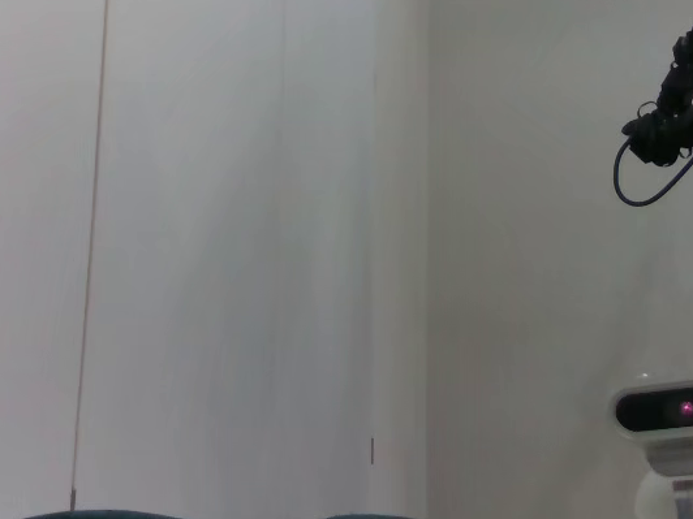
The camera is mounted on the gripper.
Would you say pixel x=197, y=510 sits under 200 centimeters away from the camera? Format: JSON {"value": true}
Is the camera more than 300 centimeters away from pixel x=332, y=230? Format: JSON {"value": false}
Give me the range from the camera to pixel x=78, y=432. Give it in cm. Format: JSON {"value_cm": 61.8}
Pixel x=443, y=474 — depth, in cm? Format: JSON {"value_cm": 157.9}
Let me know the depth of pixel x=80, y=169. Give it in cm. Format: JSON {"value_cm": 63.1}
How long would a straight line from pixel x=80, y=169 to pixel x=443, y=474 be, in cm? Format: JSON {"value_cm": 114.2}
